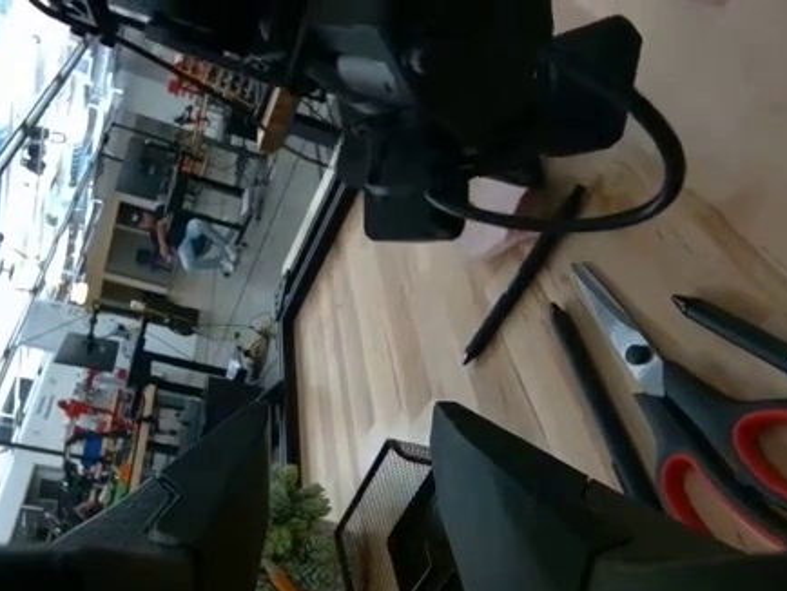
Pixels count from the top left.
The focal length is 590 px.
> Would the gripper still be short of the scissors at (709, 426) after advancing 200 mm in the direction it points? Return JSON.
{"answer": false}
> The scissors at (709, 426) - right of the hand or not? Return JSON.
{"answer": true}
